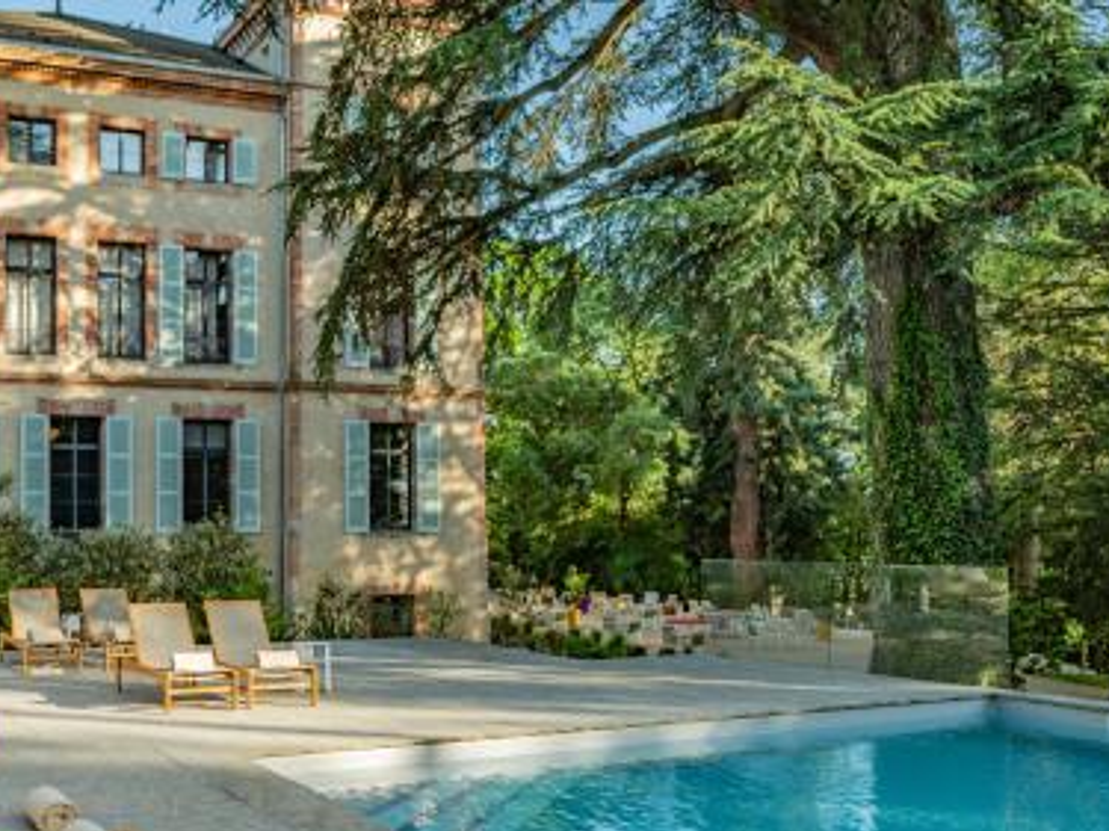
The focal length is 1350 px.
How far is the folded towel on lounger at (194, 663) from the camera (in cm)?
1154.7
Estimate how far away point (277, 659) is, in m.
11.91
